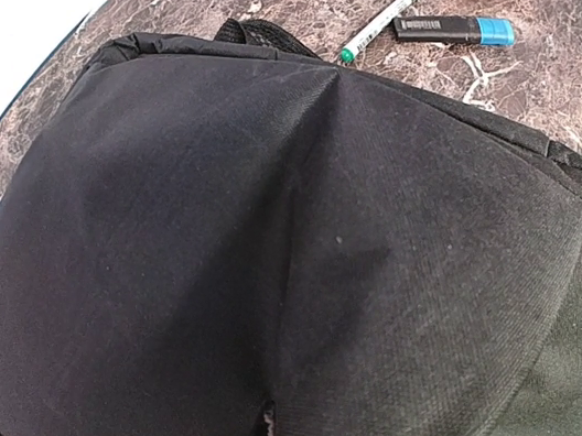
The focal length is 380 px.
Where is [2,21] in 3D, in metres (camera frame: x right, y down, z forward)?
(-0.300, -0.204, 0.276)

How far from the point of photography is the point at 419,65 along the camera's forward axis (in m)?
0.28

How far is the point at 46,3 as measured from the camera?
0.31 m

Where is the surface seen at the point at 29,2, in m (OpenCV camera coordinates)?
(-0.277, -0.228, 0.288)

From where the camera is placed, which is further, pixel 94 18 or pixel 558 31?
pixel 94 18

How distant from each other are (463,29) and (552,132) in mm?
112

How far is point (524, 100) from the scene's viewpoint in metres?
0.26

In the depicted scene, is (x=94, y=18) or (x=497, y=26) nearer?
(x=497, y=26)

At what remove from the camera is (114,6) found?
33.5 cm

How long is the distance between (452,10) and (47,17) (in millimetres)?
418

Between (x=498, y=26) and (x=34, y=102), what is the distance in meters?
0.45

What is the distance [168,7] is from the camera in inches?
12.66

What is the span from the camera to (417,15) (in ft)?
0.94

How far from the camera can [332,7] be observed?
298 mm

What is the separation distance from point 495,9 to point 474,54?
0.228ft

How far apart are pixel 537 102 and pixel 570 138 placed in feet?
0.13

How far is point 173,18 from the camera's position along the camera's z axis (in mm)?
317

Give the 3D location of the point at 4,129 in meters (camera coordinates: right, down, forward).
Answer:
(-0.306, -0.094, 0.317)

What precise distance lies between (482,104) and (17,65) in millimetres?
467

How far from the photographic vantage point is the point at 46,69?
1.072 ft
